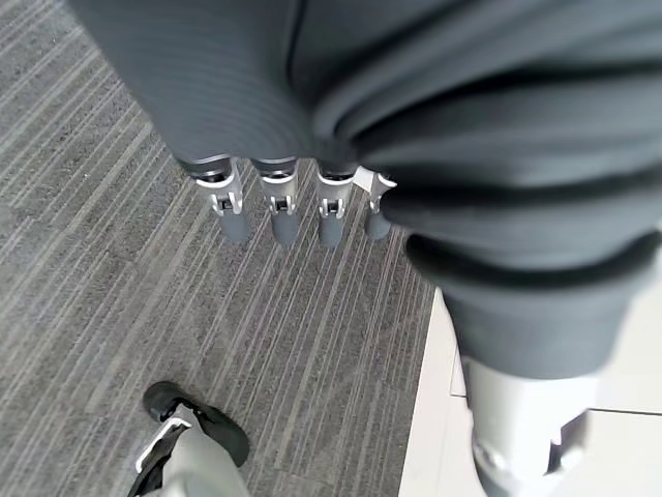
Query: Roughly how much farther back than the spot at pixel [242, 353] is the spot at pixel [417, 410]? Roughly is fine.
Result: About 5 inches.
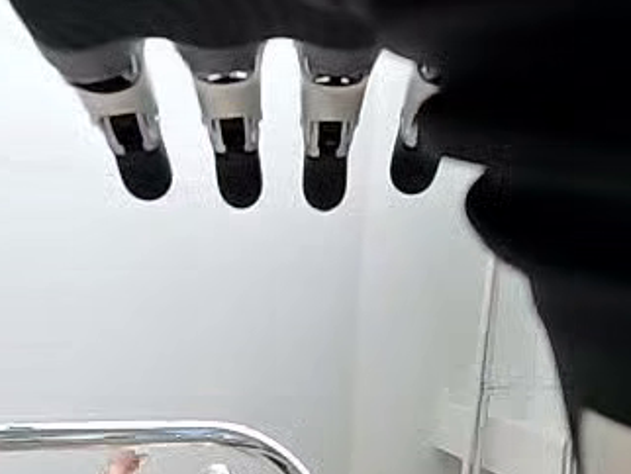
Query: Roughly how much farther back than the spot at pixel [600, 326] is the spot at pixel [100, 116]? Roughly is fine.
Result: About 4 inches.
